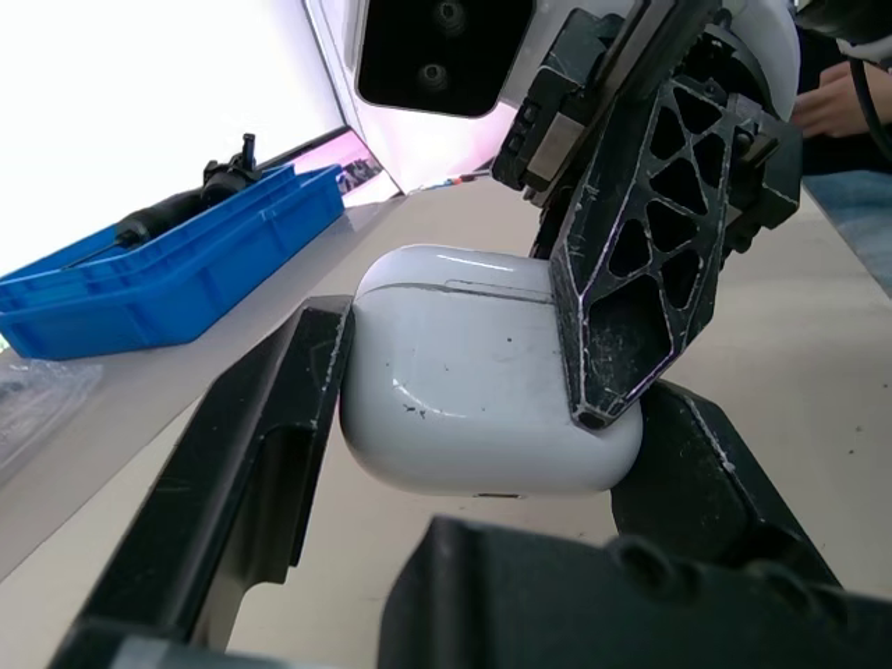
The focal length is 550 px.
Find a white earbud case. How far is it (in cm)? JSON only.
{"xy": [460, 404], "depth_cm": 7.6}
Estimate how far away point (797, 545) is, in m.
0.065
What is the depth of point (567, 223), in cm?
8.7
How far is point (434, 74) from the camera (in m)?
0.132
